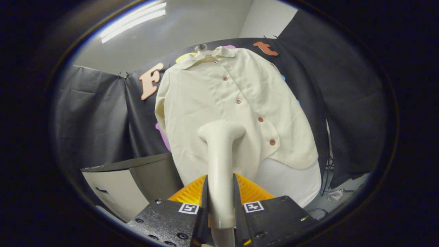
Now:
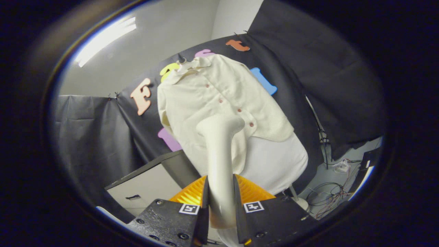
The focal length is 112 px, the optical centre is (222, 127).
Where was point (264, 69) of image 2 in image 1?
[290, 79]
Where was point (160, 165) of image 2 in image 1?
[128, 171]
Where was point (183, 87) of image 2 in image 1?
[195, 75]
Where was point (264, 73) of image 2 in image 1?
[290, 83]
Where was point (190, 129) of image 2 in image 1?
[188, 129]
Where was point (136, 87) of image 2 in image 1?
[147, 71]
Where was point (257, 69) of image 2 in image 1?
[283, 77]
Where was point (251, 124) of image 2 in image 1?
[272, 141]
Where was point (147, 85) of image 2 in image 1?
[159, 70]
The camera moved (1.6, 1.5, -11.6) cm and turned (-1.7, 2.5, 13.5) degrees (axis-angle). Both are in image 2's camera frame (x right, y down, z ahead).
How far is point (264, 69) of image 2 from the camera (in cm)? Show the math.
Same point in image 1: (290, 79)
Lens distortion: too large to triangulate
Depth by eye ≈ 80.0 cm
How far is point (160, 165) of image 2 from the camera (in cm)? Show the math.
Same point in image 1: (128, 171)
Lens distortion: too large to triangulate
Depth by eye ≈ 24.6 cm
